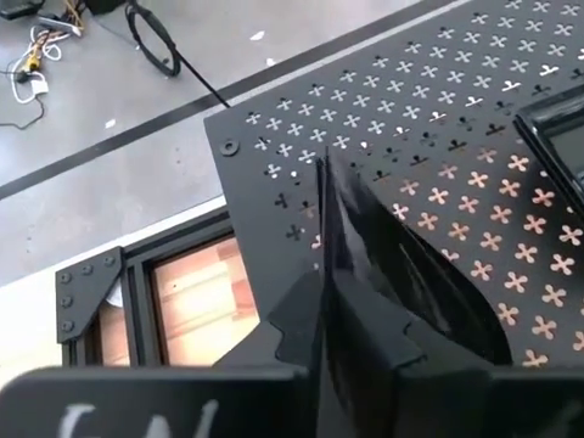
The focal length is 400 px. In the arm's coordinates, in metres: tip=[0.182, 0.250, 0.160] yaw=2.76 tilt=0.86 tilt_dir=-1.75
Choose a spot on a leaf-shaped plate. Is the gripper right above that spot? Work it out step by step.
Leaf-shaped plate: at (411, 280)
Where the gripper would land: (344, 321)
Offset right in the image: about 0.023 m
Offset up in the image: about 0.007 m
Image right, in the arm's axes = (cos(yaw), sin(yaw)) = (cos(2.76), sin(2.76)) = (-0.928, 0.372)
Image up, in the arm's axes = (-sin(yaw), cos(yaw)) = (-0.372, -0.928)
Move = offset right * image right + offset up * image up = 0.023 * (-0.928, 0.372) + 0.007 * (-0.372, -0.928) = (-0.024, 0.002) m
Goal = tip + move = (0.182, 0.250) + (-0.024, 0.002) = (0.158, 0.252) m
Distance to move = sqrt((-0.024)^2 + 0.002^2) = 0.024 m
Lined up (within 0.02 m)? 0.024 >= 0.02, so no
